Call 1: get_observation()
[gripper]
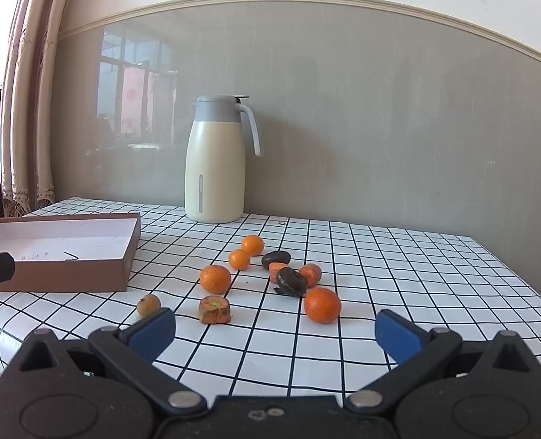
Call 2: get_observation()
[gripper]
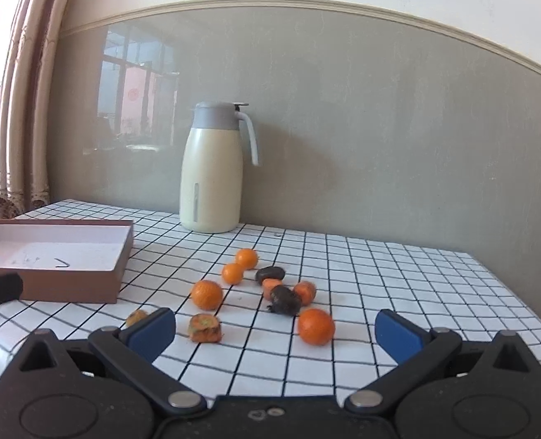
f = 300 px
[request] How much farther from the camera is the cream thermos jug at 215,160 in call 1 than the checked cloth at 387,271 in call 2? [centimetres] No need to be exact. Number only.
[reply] 8
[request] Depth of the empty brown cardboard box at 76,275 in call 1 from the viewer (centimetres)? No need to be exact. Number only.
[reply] 34
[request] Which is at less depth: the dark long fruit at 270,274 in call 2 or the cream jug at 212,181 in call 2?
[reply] dark long fruit
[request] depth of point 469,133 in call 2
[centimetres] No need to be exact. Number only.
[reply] 63
